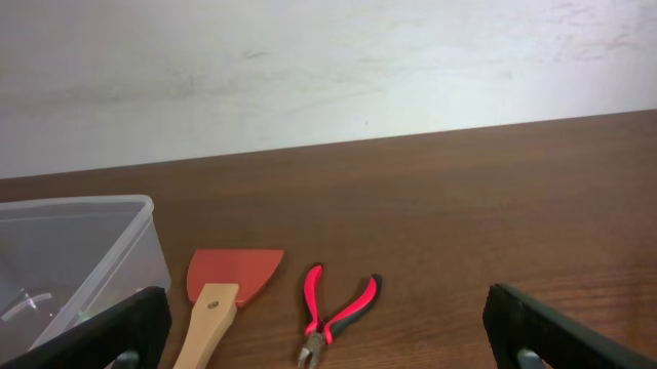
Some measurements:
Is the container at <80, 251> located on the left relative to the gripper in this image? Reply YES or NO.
YES
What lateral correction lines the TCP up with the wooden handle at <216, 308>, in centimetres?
My estimate is 10.1 cm to the left.
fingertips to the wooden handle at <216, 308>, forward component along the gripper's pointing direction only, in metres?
Approximately 0.147 m.
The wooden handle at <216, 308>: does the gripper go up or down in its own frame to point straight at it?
Go down.
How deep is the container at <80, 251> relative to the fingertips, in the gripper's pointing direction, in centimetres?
It's 19.3 cm.
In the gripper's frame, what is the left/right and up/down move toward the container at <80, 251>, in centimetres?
The gripper should go 24.7 cm to the left and 13.0 cm down.
